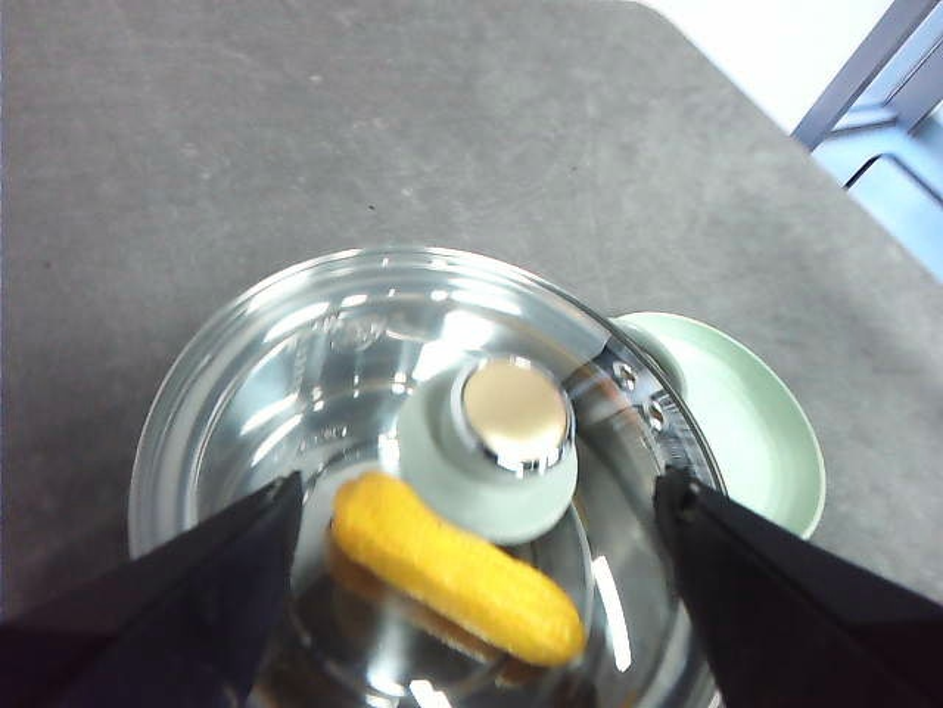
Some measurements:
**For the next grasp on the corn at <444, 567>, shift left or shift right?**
Left

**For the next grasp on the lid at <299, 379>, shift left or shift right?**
Left

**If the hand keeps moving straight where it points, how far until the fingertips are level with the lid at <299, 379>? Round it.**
0.18 m

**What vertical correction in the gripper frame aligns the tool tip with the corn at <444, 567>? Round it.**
Down: 0.11 m

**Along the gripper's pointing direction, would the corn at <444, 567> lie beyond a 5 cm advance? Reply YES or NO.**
YES

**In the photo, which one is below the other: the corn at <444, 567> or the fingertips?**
The corn at <444, 567>

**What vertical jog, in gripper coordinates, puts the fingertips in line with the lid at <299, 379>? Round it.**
Down: 0.05 m

